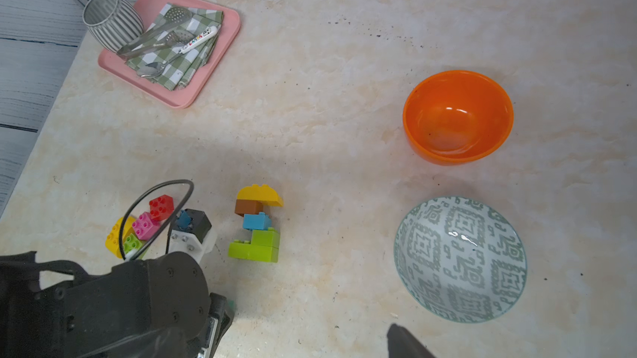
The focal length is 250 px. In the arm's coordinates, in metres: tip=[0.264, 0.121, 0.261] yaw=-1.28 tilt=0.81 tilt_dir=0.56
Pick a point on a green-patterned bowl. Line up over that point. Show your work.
Green-patterned bowl: at (460, 259)
Spot straight below the gripper: (340, 293)
Offset right in the image ≈ 0.136 m
Offset up in the image ≈ 0.037 m
Image right, in the arm's axes = (cos(yaw), sin(yaw)) = (cos(-1.28), sin(-1.28)) = (0.287, -0.958)
Image up, in the arm's axes = (-sin(yaw), cos(yaw)) = (0.958, 0.287)
Move = offset right × image right + offset up × image up = 0.136 × (0.287, -0.958) + 0.037 × (0.958, 0.287) = (0.074, -0.120) m
Target = tip + move = (0.264, 0.121) + (0.074, -0.120) = (0.338, 0.001) m
Length of the move = √(0.074² + (-0.120)²) = 0.141 m
Lined up to begin with (within 0.02 m)? 0.141 ≥ 0.02, so no
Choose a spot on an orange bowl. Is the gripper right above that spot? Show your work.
Orange bowl: at (457, 118)
Spot straight below the gripper: (340, 293)
Offset right in the image ≈ 0.158 m
Offset up in the image ≈ 0.195 m
Image right, in the arm's axes = (cos(yaw), sin(yaw)) = (cos(-1.28), sin(-1.28)) = (0.287, -0.958)
Image up, in the arm's axes = (-sin(yaw), cos(yaw)) = (0.958, 0.287)
Move = offset right × image right + offset up × image up = 0.158 × (0.287, -0.958) + 0.195 × (0.958, 0.287) = (0.232, -0.095) m
Target = tip + move = (0.264, 0.121) + (0.232, -0.095) = (0.496, 0.026) m
Length of the move = √(0.232² + (-0.095)²) = 0.251 m
Lined up (within 0.02 m)? 0.251 ≥ 0.02, so no
